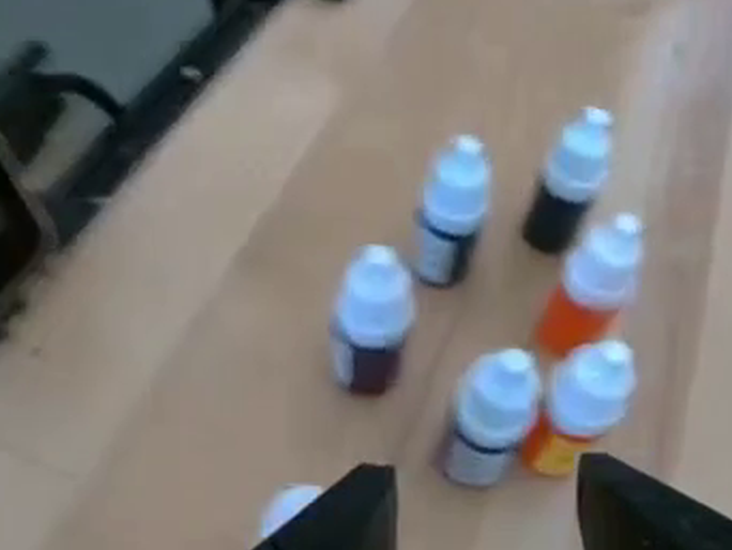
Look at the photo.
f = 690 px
Which of the white cap at 373,304 and the small white-capped bottle at 578,157 sits nearer to my fingertips? white cap
